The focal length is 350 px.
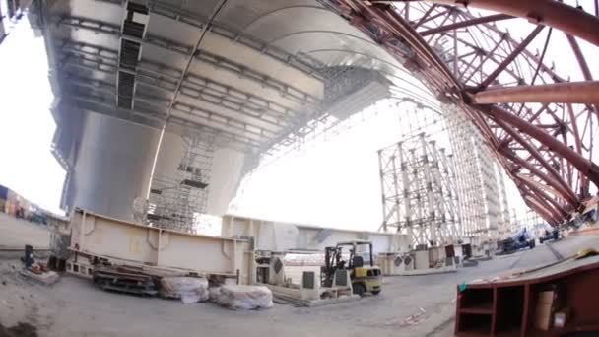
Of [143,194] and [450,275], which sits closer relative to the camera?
[450,275]

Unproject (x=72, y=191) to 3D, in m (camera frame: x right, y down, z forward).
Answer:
(-17.96, 1.83, 27.53)

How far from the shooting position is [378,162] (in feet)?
105

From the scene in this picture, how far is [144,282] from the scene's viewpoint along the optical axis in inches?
321

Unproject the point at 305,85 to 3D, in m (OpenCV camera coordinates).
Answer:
(0.39, -5.07, 21.20)

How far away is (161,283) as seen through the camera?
27.7 ft

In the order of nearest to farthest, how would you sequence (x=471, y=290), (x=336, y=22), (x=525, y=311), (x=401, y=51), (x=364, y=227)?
(x=525, y=311) < (x=471, y=290) < (x=401, y=51) < (x=336, y=22) < (x=364, y=227)

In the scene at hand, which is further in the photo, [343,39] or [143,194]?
[143,194]

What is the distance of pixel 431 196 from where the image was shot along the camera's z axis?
25281mm

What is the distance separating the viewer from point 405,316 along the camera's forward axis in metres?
7.36

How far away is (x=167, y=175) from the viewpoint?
25594 mm

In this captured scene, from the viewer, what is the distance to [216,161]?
2675 centimetres

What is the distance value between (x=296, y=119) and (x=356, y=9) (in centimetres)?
1489

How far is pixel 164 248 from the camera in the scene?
9.55 meters

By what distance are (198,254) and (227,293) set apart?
228 cm

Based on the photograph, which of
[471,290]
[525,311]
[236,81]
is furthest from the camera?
[236,81]

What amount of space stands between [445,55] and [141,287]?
18112 mm

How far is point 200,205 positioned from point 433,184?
668 inches

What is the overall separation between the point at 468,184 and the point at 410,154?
1540cm

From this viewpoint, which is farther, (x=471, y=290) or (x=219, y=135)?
(x=219, y=135)

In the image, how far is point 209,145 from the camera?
959 inches

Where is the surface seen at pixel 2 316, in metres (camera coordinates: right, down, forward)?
(-3.54, 1.77, 4.15)

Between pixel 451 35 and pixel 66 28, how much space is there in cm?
1695
